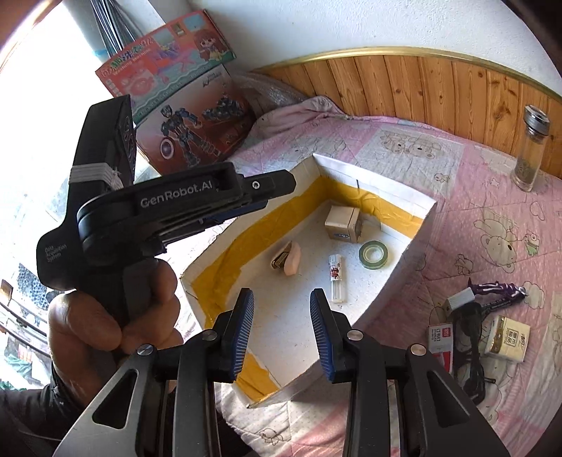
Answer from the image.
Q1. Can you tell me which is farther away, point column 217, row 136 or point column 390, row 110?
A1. Point column 217, row 136.

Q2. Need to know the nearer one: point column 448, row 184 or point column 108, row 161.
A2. Point column 108, row 161.

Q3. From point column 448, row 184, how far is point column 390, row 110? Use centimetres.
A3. 30.8 cm.

